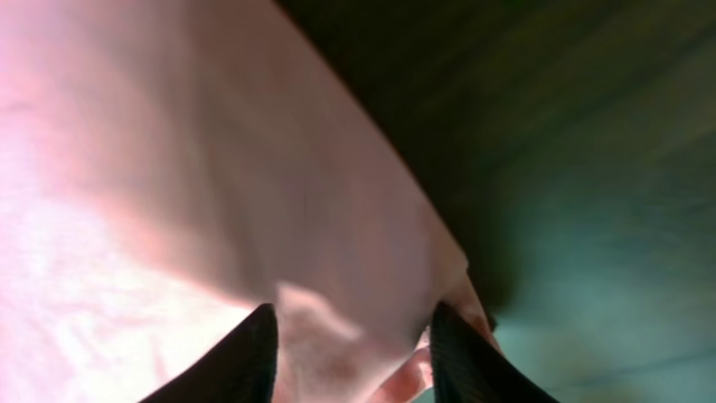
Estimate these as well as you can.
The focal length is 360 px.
**how far away is pixel 77,261 from the camera in this shot
A. 11.0 centimetres
B. 16.5 centimetres**
A

**Work out how far pixel 77,261 is from pixel 371,142.
A. 4.5 centimetres
B. 9.8 centimetres**
B

**Depth estimate for pixel 216,231, please.
A. 10.0 centimetres
B. 4.9 centimetres**
A

**which one is more distant pixel 411,61 or pixel 199,205
A. pixel 199,205
B. pixel 411,61**
A

